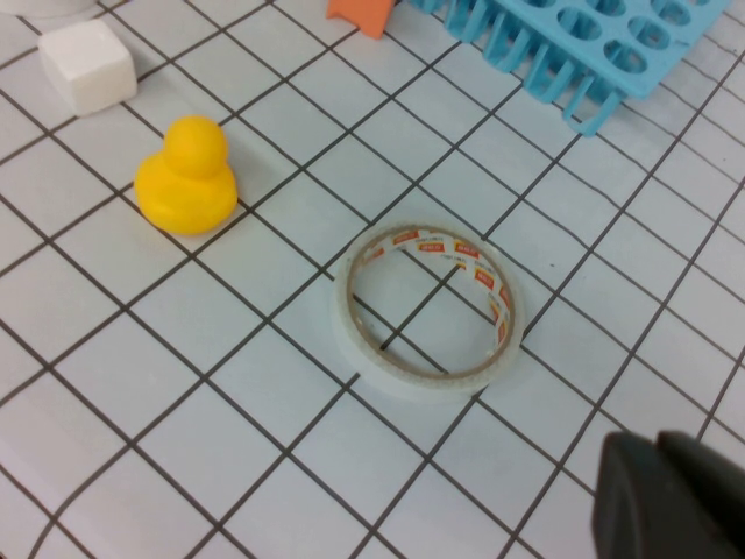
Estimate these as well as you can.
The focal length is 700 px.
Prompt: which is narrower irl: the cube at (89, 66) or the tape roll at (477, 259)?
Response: The cube

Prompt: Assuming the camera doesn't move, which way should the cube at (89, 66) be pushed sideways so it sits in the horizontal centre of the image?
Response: Right

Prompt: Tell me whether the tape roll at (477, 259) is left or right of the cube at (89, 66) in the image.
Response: Right

